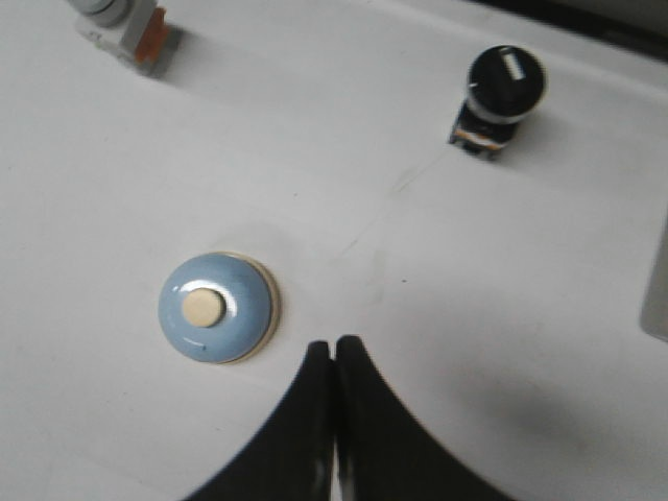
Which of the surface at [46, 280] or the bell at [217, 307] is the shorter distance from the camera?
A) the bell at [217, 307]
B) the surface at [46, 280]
A
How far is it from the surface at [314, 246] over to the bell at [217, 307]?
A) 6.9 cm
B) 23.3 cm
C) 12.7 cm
A
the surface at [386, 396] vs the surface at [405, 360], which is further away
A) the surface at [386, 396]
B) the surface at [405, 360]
B
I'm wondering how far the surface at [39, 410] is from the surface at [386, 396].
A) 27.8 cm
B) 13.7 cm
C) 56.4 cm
A
